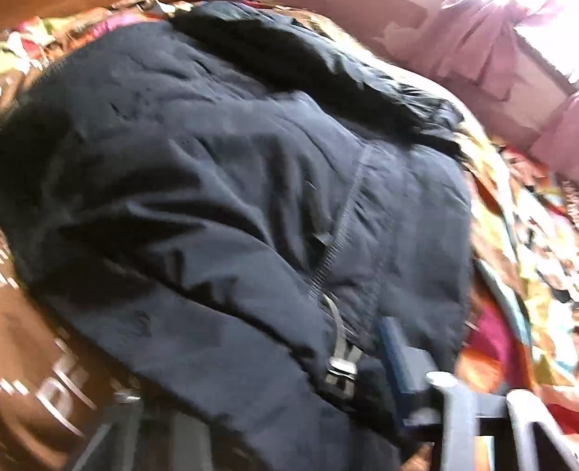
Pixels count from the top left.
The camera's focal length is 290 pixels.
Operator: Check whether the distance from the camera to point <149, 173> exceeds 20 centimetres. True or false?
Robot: False.
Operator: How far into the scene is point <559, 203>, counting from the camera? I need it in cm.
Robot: Approximately 76.3 centimetres.
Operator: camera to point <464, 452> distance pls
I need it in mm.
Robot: Approximately 41 millimetres.
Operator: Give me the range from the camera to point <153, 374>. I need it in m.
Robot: Approximately 0.067 metres.
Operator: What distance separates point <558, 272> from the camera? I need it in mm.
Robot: Approximately 465 millimetres.
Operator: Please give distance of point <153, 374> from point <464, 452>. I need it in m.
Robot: Approximately 0.082 metres.
